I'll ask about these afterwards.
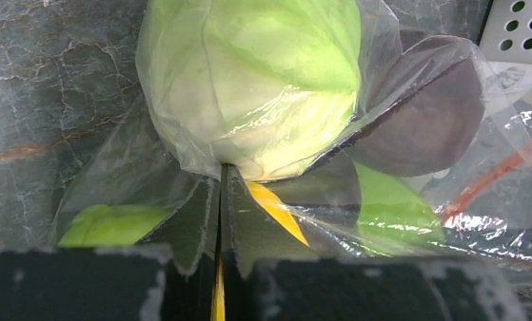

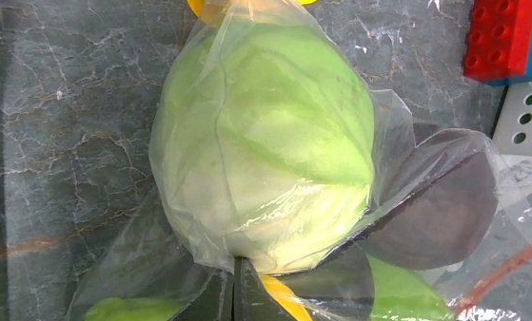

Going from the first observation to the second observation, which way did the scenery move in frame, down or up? down
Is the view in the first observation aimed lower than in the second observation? yes
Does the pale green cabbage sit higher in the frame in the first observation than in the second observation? yes
